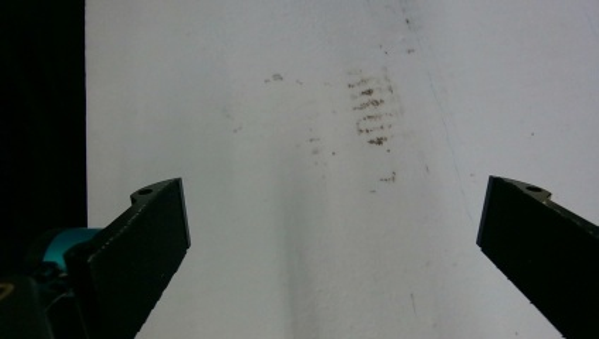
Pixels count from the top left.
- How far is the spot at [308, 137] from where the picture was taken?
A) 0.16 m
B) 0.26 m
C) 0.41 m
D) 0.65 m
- B
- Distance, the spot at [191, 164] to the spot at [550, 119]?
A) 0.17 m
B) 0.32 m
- B
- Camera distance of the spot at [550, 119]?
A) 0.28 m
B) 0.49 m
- A
